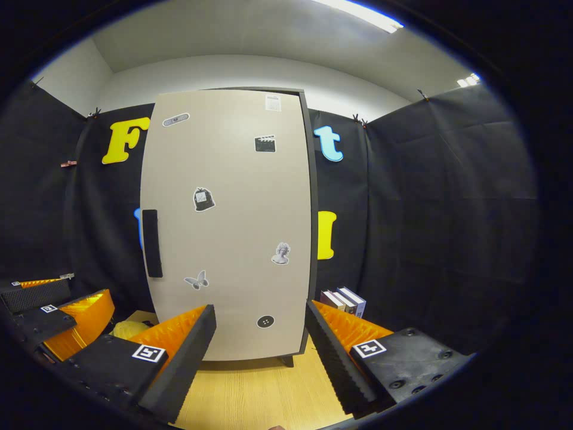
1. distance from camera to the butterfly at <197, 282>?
It's about 30.4 centimetres away.
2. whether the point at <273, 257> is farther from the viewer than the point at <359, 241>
No
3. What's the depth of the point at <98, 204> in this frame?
About 57.8 centimetres.
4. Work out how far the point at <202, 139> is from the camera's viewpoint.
Maybe 30.8 centimetres.
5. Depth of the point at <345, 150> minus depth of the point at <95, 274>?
59.5 centimetres behind.
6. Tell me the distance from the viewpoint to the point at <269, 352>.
Approximately 35.5 centimetres.
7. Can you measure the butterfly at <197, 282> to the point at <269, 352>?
Roughly 28.1 centimetres.
